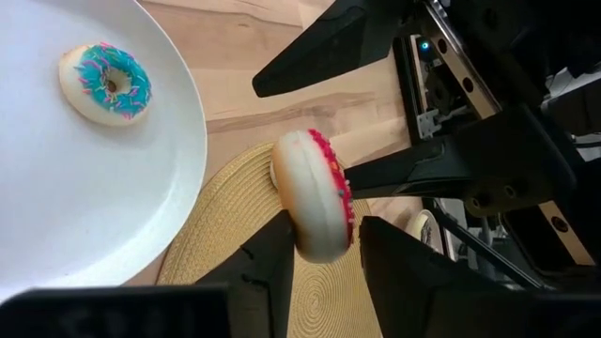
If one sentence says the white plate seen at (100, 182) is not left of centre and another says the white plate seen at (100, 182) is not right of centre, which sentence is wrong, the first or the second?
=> The first
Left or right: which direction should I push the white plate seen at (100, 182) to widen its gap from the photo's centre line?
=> Left
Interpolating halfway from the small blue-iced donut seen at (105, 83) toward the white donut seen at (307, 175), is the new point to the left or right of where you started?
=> Right
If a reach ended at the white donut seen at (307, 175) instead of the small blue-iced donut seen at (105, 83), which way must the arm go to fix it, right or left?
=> Left
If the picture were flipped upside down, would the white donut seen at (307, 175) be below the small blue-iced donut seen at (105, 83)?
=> No
